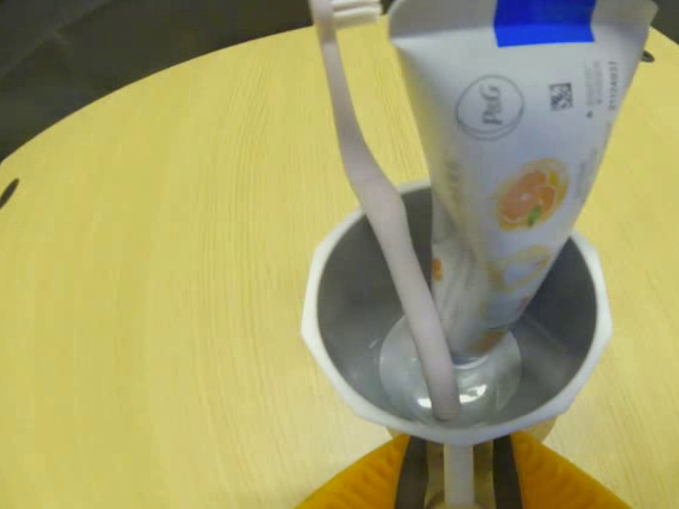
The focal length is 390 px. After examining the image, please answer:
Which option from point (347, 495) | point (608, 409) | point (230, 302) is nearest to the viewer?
point (347, 495)

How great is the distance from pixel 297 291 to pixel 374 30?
36.3 centimetres

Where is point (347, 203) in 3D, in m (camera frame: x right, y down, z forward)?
(0.005, -0.039, 0.259)

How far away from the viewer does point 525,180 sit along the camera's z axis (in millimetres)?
63

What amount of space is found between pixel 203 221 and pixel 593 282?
0.26 metres

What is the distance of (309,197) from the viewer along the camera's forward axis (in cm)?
26.7

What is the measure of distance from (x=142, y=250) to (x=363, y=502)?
10.15 inches

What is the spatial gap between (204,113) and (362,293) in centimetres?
32.0

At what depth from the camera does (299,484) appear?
17.3 centimetres

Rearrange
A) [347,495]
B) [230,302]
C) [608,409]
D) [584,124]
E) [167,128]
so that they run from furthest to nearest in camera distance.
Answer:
[167,128] → [230,302] → [608,409] → [347,495] → [584,124]

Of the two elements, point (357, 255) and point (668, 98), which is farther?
point (668, 98)

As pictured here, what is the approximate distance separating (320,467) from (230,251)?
0.530ft

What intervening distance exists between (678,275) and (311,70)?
38.6 centimetres

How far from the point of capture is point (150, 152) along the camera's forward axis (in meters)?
0.34

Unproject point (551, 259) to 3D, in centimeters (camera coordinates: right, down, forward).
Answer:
(5.2, 0.1, 8.5)

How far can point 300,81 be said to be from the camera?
13.69 inches

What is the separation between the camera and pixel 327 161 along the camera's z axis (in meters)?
0.28

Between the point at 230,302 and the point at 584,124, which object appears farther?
the point at 230,302

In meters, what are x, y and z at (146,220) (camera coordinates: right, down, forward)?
(-0.162, -0.034, 0.290)

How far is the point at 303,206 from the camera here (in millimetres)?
264

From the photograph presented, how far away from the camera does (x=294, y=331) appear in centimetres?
22.0

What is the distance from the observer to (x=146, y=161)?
0.33 metres

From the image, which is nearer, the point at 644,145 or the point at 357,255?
the point at 357,255
